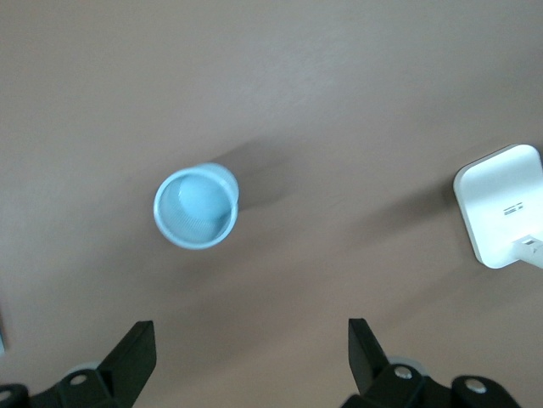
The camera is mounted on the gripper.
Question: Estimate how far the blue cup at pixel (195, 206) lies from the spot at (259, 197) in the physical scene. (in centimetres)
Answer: 8.8 centimeters

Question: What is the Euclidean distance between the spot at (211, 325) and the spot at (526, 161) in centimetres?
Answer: 51.3 centimeters

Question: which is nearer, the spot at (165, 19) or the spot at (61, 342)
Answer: the spot at (165, 19)

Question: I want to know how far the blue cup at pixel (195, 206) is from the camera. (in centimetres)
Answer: 45.0 centimeters

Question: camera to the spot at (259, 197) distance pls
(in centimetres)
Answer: 45.8 centimeters

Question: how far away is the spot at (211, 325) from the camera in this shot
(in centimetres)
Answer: 50.0 centimeters

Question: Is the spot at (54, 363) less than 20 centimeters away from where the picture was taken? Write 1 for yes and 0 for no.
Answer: 0

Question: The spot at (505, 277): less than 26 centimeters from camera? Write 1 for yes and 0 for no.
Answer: 0

